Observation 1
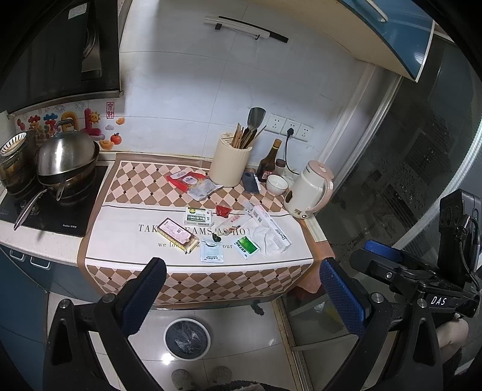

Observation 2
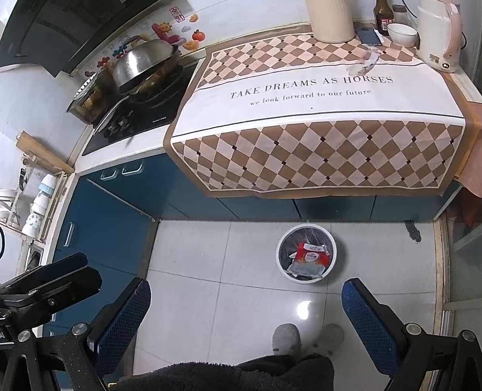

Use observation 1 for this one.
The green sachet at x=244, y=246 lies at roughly 63.3 cm from the camera.
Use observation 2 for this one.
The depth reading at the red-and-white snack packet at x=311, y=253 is 92.3 cm.
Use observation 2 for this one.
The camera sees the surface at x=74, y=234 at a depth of 94.6 cm.
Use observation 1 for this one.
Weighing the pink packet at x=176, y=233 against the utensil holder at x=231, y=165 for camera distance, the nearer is the pink packet.
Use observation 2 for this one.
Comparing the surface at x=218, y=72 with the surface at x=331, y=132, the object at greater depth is the surface at x=218, y=72.
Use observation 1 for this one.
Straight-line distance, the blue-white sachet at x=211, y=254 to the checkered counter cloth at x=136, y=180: 44.7 cm.
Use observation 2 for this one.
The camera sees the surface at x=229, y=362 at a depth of 98.8 cm.
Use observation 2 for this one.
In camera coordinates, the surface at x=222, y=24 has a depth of 76.4 cm.
